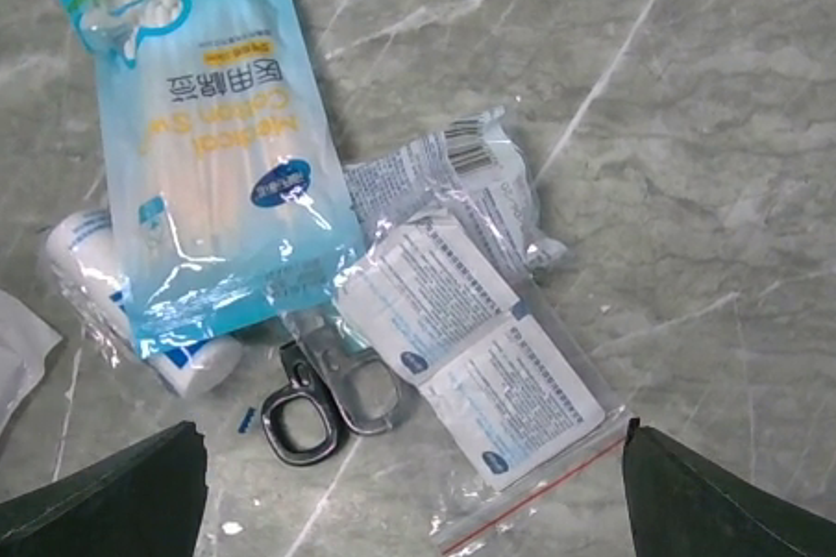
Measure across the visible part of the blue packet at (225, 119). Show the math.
Physical span ≈ 8.5 cm
Opposite edges: (107, 154), (318, 92)
Span in the image = sqrt((318 - 107)^2 + (154 - 92)^2) = 220 px
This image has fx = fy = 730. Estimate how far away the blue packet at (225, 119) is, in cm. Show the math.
Distance from the camera = focal length * physical span / span in the image = 730 * 8.5 / 220 = 28.2 cm
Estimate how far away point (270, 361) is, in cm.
29.2
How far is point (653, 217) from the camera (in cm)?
26.6
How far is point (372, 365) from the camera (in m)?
0.28
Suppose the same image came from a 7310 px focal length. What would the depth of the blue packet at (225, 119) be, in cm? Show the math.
Distance from the camera = focal length * physical span / span in the image = 7310 * 8.5 / 220 = 282.4 cm
